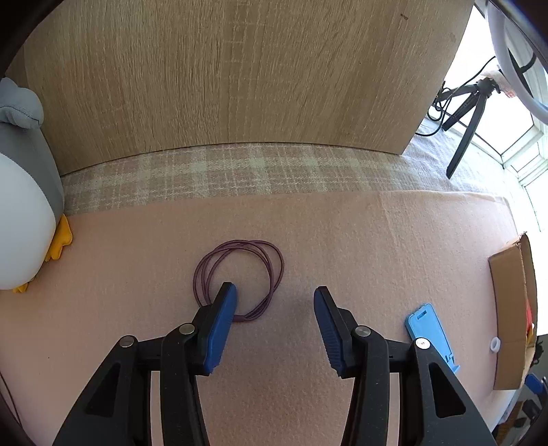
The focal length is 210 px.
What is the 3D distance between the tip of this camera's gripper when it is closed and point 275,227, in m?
0.042

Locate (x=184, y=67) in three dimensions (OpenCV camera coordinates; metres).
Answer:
(-0.061, -0.111, 0.098)

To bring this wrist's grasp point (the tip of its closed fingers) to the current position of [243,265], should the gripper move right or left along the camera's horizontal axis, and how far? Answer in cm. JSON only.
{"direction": "left", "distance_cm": 2.0}

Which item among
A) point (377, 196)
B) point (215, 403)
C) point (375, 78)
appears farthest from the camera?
point (377, 196)

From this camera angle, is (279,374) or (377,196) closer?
(279,374)

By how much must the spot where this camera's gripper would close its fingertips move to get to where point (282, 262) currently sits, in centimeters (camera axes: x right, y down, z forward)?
(0.5, -1.6, 0.7)

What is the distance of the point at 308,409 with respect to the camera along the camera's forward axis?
0.104 metres

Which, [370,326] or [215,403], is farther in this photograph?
[370,326]

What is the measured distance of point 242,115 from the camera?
0.146m

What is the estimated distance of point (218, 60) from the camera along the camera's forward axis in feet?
0.334

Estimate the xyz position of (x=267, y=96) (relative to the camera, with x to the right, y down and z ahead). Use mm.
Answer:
(-6, -103, 135)

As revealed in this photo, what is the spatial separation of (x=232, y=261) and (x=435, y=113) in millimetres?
494

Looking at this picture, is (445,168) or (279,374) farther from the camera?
(445,168)

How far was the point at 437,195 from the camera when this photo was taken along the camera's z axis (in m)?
0.206

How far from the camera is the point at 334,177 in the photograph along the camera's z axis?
178mm

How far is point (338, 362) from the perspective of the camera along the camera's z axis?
0.067m

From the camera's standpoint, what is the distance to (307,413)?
10.2 cm

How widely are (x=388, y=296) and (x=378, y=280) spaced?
0.017 metres

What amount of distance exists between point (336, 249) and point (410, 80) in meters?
0.175

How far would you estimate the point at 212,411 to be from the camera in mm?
93

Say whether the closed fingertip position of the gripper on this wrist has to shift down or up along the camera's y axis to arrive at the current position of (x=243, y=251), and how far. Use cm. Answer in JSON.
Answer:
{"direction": "up", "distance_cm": 2.4}

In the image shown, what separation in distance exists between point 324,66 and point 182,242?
163mm

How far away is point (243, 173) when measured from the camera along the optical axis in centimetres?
16.0

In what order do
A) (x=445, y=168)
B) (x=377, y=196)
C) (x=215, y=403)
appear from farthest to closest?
(x=445, y=168) → (x=377, y=196) → (x=215, y=403)

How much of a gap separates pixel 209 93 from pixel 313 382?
0.211m

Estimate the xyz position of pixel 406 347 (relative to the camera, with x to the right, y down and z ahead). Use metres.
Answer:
(0.054, 0.047, 0.066)

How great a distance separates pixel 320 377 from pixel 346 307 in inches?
2.08
